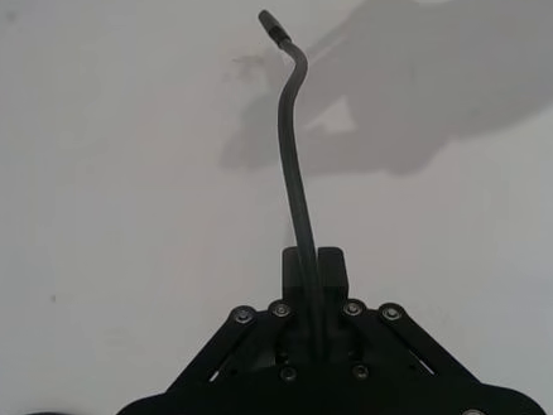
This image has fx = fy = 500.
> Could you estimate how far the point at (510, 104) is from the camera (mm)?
229
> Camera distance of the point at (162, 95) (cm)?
32.5
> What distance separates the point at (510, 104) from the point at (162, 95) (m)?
0.208
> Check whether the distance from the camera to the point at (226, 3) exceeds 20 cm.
yep
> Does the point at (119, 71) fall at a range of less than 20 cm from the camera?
nope
